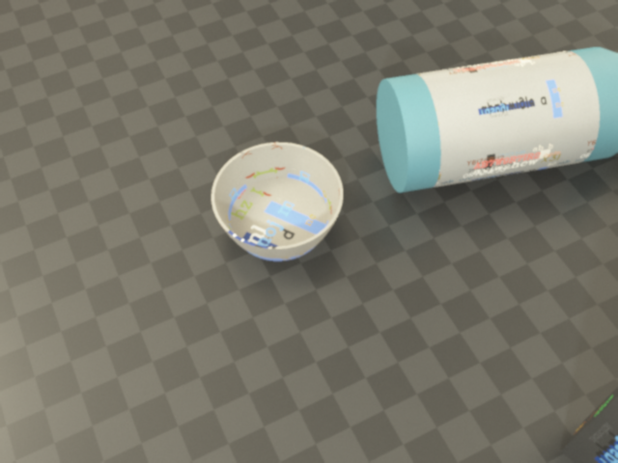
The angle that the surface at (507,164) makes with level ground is 88 degrees.
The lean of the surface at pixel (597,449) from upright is 0 degrees.
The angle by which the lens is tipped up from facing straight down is 33 degrees.
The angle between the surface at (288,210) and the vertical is 90 degrees.
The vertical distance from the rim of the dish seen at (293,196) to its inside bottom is 1.8 cm.
